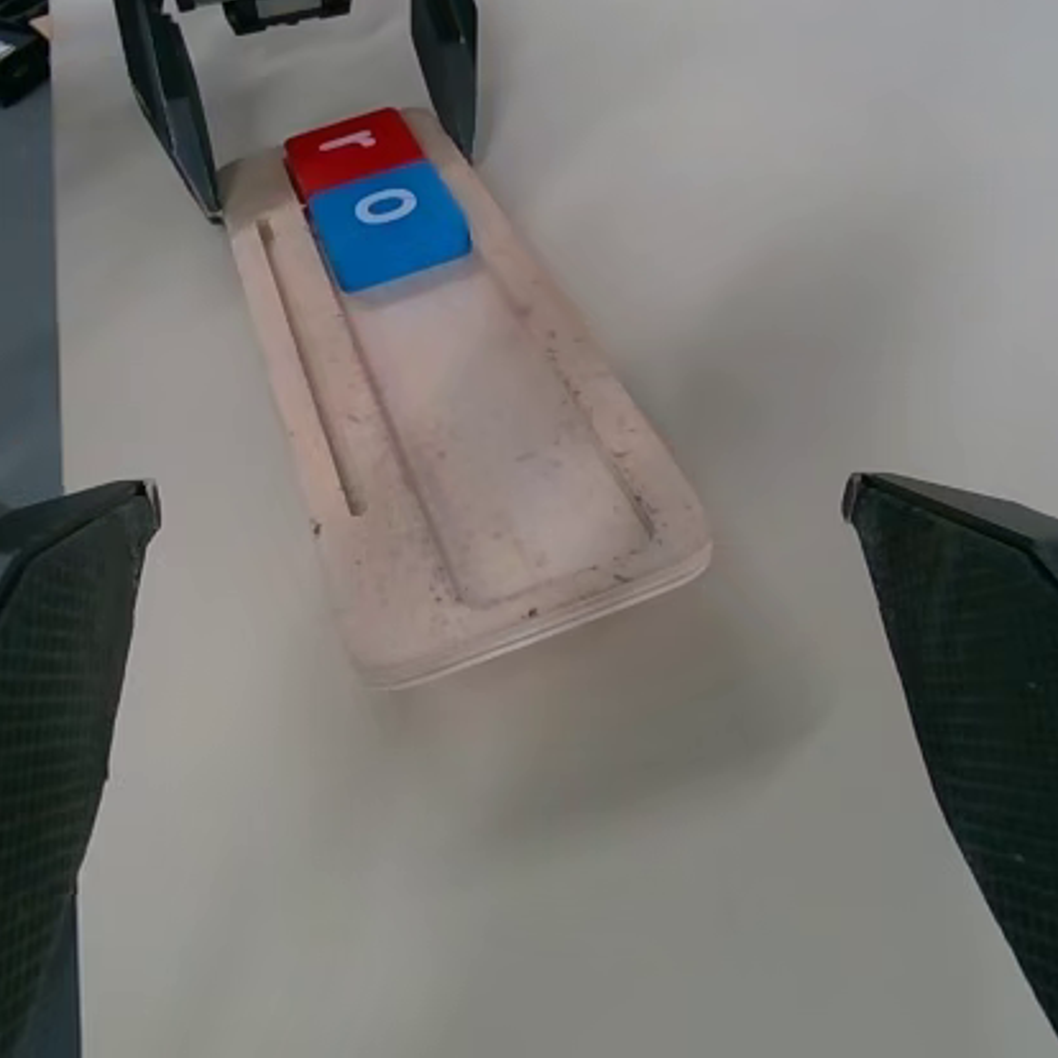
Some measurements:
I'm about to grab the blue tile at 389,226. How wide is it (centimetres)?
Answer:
3.3 cm.
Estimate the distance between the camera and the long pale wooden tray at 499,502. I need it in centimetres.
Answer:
18.2 cm.
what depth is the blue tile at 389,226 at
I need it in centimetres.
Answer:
23.4 cm.
